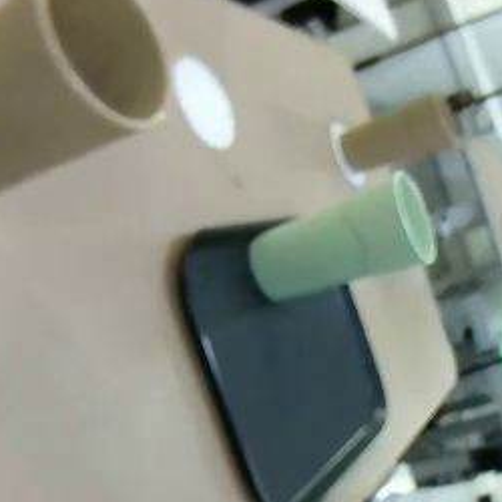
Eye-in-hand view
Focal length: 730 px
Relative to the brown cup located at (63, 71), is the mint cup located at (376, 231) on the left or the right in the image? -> Right
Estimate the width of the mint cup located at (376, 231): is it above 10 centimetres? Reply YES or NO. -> NO
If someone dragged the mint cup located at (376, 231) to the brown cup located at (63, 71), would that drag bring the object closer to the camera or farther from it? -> Closer
